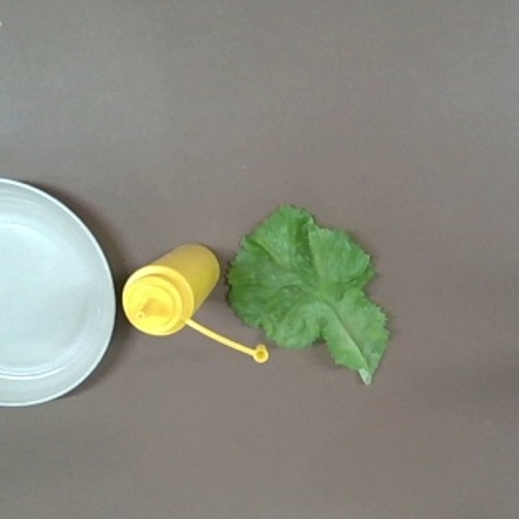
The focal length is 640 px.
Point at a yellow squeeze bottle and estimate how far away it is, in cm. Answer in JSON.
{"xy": [166, 291], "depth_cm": 41.0}
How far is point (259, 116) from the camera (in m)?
0.525
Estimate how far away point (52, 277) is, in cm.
55.2
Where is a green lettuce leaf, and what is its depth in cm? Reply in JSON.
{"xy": [299, 276], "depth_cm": 54.6}
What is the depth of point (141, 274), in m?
0.419
